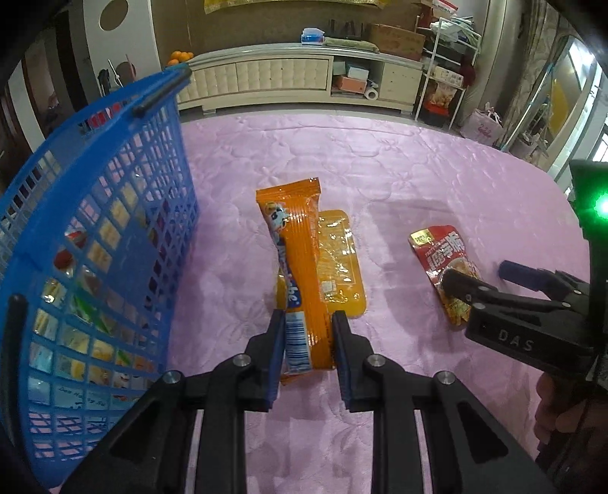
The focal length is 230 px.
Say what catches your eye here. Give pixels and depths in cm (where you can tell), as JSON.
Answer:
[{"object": "flat yellow pouch", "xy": [340, 266], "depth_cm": 16.2}, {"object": "blue mesh basket", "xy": [114, 228]}, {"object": "pink tablecloth", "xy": [399, 171], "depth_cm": 23.1}, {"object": "long orange snack packet", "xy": [300, 277], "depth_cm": 9.8}]

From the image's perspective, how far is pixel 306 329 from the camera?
0.303 feet

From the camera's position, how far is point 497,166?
10.65 inches

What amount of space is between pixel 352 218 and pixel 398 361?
118mm

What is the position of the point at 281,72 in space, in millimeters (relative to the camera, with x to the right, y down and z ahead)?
(-145, -1038, 1012)

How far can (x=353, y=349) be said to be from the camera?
0.080m

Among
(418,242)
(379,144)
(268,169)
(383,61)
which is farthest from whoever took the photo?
(383,61)

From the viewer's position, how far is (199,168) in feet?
0.736

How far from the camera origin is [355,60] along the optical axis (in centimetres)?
99.4

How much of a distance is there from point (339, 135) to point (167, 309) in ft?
0.874

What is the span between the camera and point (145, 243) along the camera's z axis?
101 millimetres

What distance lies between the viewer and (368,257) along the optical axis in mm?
171

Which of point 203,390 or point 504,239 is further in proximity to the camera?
point 504,239

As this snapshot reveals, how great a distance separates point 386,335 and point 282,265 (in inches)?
3.44

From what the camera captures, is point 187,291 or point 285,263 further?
point 187,291

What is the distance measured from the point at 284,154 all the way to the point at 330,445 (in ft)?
0.865

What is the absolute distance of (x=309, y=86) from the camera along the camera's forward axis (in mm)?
1105

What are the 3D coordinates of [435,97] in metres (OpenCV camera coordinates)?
(0.808, -0.991, 1.048)
